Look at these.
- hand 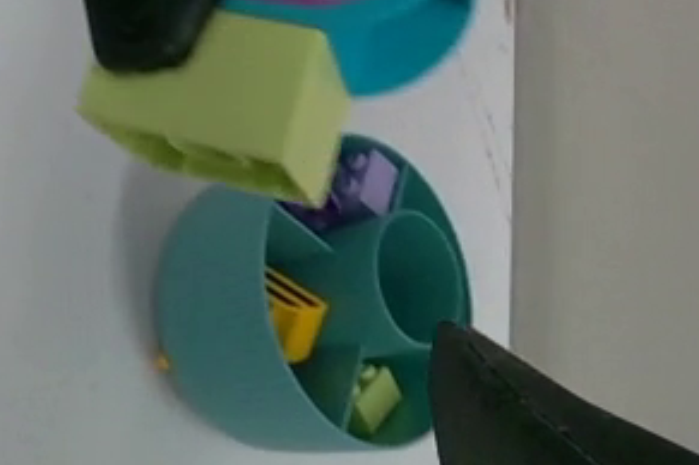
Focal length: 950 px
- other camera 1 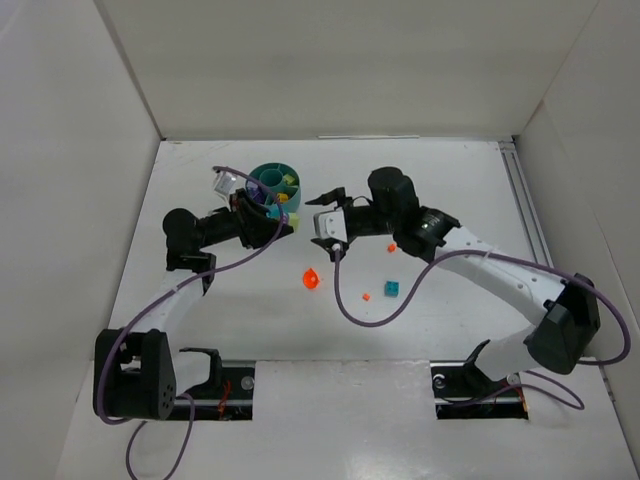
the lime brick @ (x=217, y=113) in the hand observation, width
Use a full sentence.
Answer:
The breadth of the lime brick @ (x=217, y=113) in the hand observation is about 0.031 metres.
